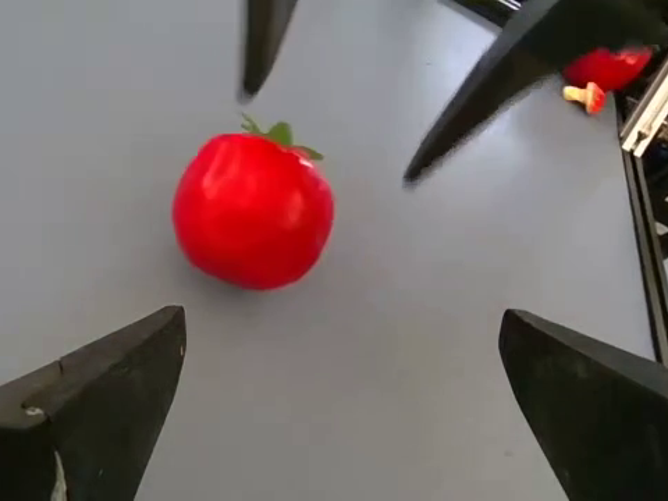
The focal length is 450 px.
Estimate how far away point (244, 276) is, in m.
0.17
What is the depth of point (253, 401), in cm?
18.5
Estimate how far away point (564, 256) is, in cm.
29.7
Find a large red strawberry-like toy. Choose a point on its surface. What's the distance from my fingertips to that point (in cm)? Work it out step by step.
Where the fingertips would meet: pixel (332, 334), depth ~ 11.0 cm
Large red strawberry-like toy: pixel (253, 196), depth ~ 15.7 cm
Ahead = object depth - fingertip depth = 15.7 - 11.0 = 4.7 cm
Right of the fingertips ~ -2.3 cm
Down from the fingertips ~ -4.0 cm
Straight-line distance = sqrt(ahead**2 + right**2 + down**2) = sqrt(4.7**2 + (-2.3)**2 + (-4.0)**2) = 6.6 cm
